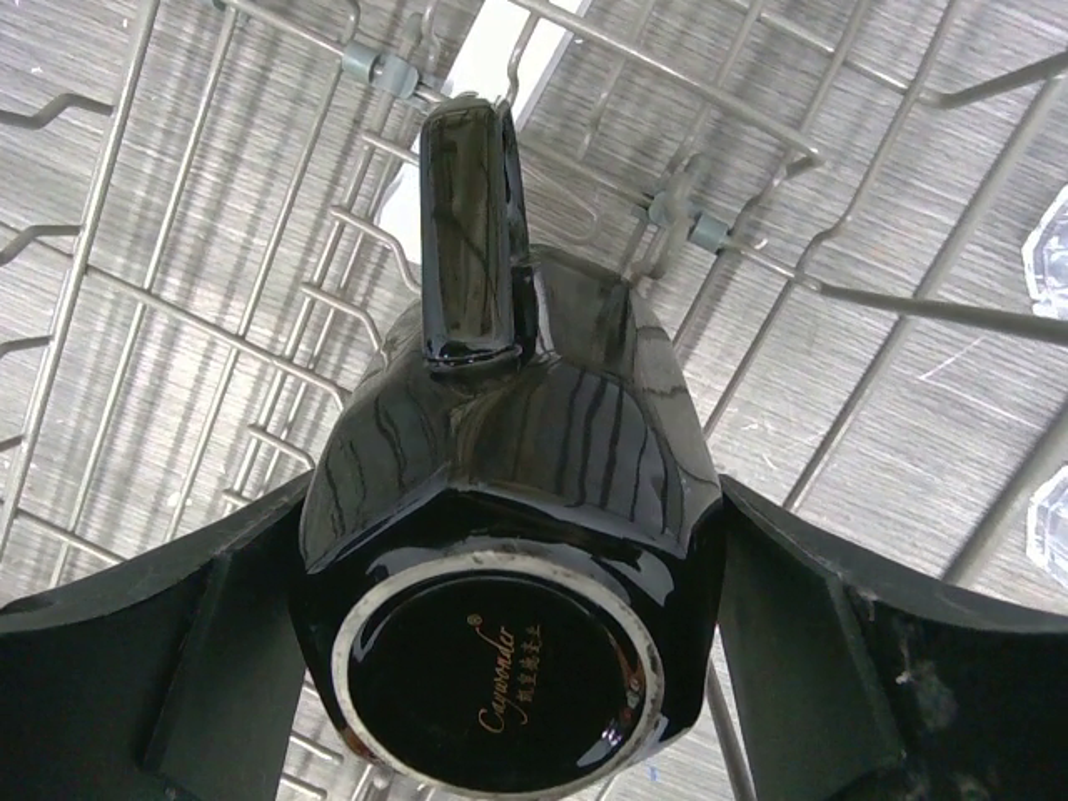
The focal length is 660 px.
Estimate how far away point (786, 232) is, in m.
0.25
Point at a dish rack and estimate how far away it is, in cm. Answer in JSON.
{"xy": [776, 232], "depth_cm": 25.3}
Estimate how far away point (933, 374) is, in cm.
26.2
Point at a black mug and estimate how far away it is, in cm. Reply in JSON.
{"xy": [506, 599], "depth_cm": 8.6}
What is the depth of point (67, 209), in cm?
26.9
